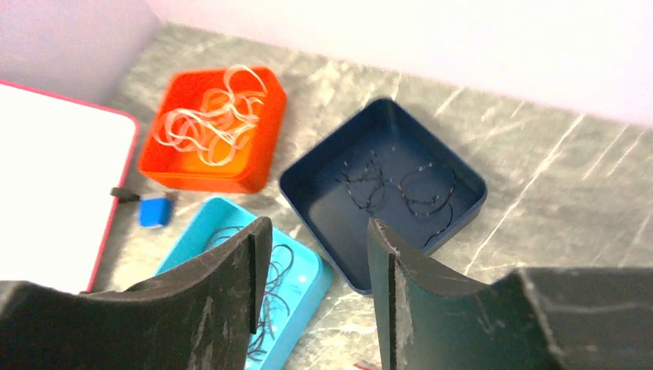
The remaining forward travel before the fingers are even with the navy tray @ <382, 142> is 261 mm.
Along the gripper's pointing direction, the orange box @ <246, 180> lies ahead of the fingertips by 208 mm.
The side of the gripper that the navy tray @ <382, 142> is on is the right.
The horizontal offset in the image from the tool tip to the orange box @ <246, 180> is 111 mm left.
